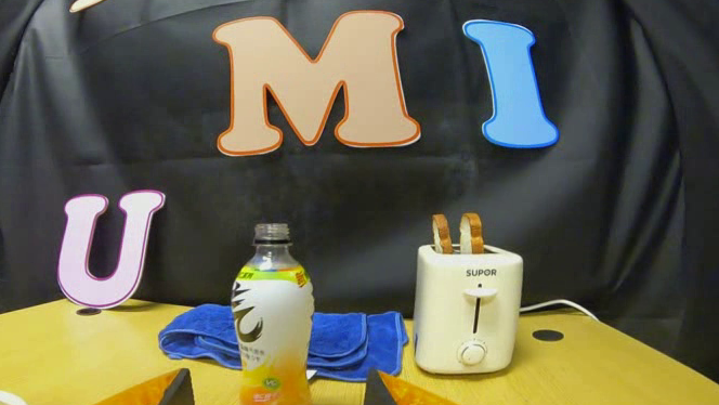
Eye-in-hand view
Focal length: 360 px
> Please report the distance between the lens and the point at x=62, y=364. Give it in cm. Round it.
It's about 26 cm away.
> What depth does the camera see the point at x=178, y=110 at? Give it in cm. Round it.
I'd say 54 cm.
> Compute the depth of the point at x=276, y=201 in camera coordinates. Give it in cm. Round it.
About 53 cm from the camera.
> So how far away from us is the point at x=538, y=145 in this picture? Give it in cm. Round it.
The depth is 49 cm.
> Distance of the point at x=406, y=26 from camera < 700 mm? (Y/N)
Y
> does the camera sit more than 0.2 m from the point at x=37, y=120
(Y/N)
Y
